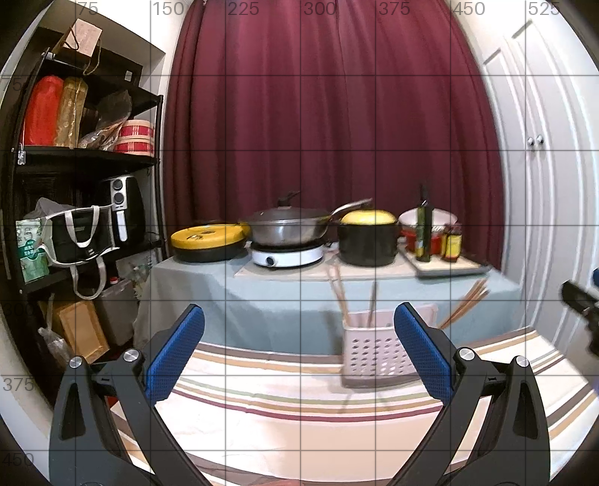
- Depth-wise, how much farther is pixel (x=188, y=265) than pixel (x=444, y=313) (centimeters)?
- about 19.3 cm
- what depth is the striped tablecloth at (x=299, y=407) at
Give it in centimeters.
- about 33.9 cm
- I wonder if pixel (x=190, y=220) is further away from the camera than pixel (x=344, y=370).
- yes
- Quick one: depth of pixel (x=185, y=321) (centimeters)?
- about 9.3 cm
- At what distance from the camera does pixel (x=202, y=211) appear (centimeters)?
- about 115.1 cm
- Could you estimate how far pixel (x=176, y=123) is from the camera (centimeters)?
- about 101.1 cm
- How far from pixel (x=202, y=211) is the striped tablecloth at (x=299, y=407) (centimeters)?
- about 107.0 cm
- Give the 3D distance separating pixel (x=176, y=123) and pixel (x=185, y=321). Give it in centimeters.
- about 130.4 cm
